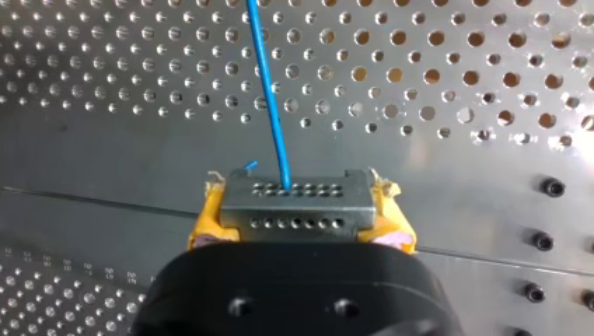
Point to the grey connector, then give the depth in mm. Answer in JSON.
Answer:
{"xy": [294, 195], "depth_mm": 123}

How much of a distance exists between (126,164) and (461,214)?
230mm

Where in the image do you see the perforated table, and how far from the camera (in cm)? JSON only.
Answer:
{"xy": [456, 84], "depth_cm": 24.4}

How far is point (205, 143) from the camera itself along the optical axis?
0.931ft

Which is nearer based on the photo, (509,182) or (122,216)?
(509,182)

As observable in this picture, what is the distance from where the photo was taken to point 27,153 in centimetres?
32.8

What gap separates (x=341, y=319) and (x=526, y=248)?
0.220 metres

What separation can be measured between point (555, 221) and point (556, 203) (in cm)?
1.1

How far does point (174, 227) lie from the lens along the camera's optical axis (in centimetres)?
30.2

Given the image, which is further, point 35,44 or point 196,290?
point 35,44

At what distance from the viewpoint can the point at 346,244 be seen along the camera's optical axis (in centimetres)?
9.1

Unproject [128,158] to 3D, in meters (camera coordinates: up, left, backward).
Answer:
(0.015, 0.122, -0.303)

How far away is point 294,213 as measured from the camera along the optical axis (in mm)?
117

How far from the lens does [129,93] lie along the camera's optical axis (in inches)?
11.55

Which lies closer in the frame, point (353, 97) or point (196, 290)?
point (196, 290)

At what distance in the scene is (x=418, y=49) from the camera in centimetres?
24.6

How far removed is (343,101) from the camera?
0.265m

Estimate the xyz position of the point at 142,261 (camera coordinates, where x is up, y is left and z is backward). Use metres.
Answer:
(-0.060, 0.116, -0.315)

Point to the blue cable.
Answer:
[266,87]

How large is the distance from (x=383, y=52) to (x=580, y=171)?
12.9cm
